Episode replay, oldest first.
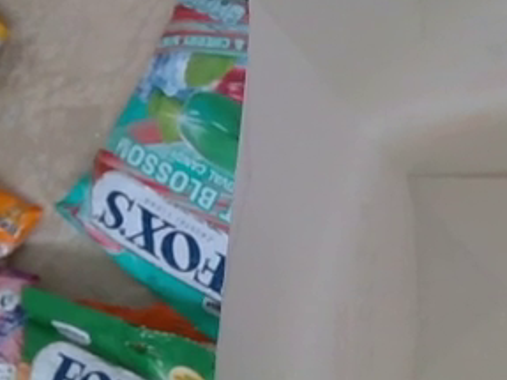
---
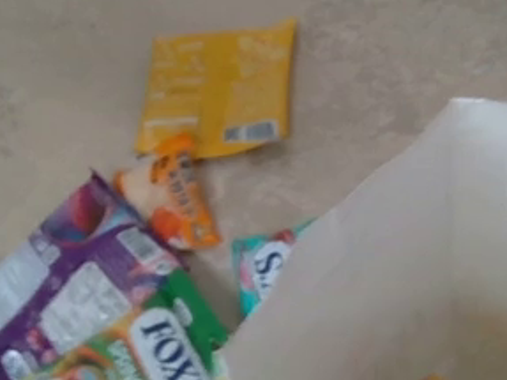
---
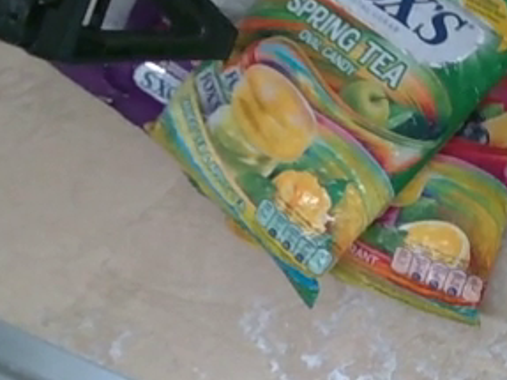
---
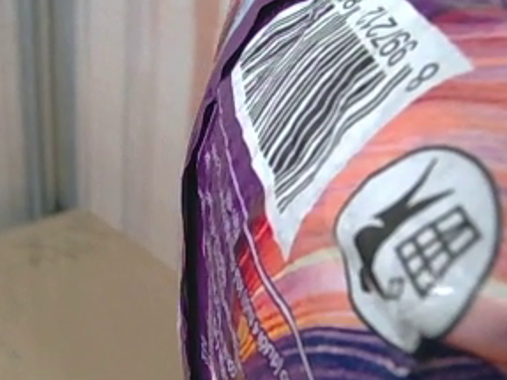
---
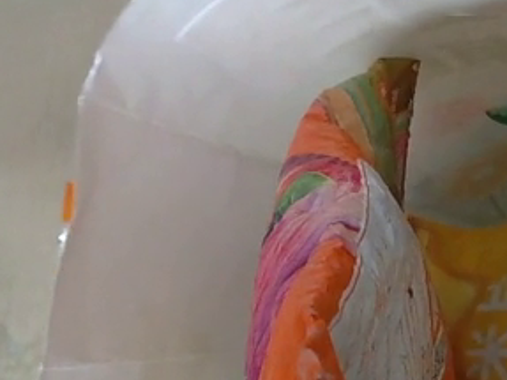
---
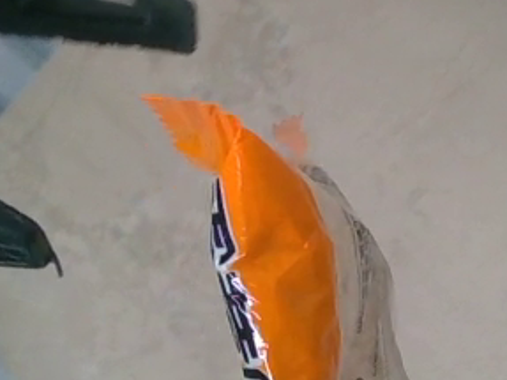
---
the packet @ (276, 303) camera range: 79 mm
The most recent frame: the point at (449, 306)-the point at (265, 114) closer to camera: The point at (449, 306)
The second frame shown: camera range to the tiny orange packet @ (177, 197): 547 mm
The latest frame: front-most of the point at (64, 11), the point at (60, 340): The point at (64, 11)
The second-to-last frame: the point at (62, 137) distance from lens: 553 mm
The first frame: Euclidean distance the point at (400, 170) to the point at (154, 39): 152 mm
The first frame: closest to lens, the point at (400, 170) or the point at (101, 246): The point at (400, 170)
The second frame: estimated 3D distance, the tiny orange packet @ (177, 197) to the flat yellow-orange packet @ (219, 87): 113 mm
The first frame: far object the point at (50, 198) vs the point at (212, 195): The point at (50, 198)
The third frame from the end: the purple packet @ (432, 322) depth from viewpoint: 52 mm
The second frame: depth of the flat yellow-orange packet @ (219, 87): 603 mm
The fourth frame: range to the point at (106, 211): 1035 mm
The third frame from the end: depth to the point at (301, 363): 63 mm
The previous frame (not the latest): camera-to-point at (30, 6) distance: 596 mm
